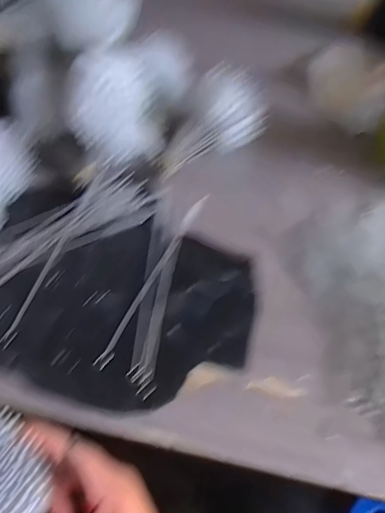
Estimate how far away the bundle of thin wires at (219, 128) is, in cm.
53.2
